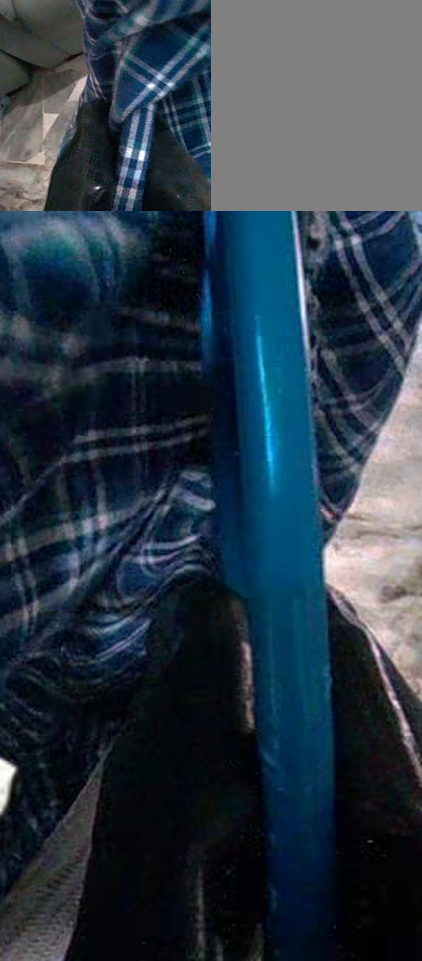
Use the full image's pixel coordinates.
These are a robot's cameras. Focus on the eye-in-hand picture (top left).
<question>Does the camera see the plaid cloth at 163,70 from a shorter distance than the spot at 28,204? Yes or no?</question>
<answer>yes</answer>
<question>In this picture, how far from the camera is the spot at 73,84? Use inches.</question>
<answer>41.8 in.</answer>
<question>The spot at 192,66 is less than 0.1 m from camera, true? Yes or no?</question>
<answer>yes</answer>
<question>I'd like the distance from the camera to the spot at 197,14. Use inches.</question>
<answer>Estimated at 2.3 in.</answer>
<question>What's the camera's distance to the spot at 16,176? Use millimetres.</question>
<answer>1054 mm or so.</answer>
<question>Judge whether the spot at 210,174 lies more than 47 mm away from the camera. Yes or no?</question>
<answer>yes</answer>
